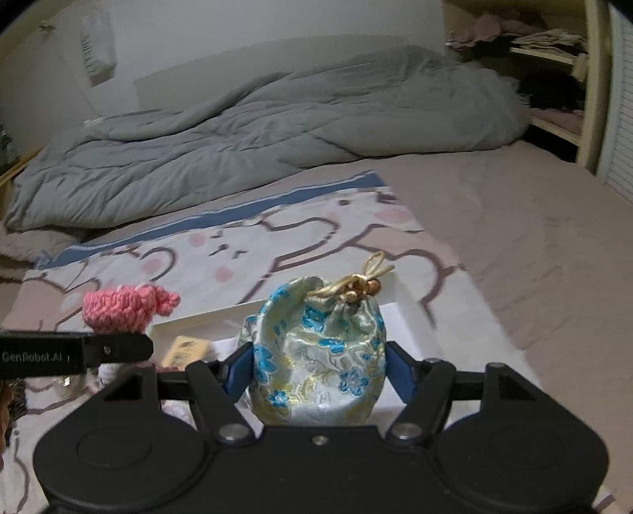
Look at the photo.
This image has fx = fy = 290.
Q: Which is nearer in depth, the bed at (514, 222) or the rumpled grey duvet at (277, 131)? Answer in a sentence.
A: Between the bed at (514, 222) and the rumpled grey duvet at (277, 131), the one closer to the camera is the bed.
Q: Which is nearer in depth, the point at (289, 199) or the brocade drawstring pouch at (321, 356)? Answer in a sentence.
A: Between the point at (289, 199) and the brocade drawstring pouch at (321, 356), the one closer to the camera is the brocade drawstring pouch at (321, 356).
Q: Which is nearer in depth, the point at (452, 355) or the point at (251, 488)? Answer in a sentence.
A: Between the point at (452, 355) and the point at (251, 488), the one closer to the camera is the point at (251, 488).
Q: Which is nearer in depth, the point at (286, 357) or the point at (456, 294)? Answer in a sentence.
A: Between the point at (286, 357) and the point at (456, 294), the one closer to the camera is the point at (286, 357).
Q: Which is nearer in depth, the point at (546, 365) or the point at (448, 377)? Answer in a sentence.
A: Between the point at (546, 365) and the point at (448, 377), the one closer to the camera is the point at (448, 377).
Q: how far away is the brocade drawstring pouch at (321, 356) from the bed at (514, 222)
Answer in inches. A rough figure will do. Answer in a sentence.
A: The distance of the bed at (514, 222) from the brocade drawstring pouch at (321, 356) is about 22 inches.
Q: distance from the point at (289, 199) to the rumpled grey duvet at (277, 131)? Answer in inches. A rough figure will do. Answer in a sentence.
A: The vector from the point at (289, 199) to the rumpled grey duvet at (277, 131) has a length of 10 inches.
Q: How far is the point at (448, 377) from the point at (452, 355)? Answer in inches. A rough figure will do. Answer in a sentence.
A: Taking depth into account, the point at (448, 377) and the point at (452, 355) are 9 inches apart.
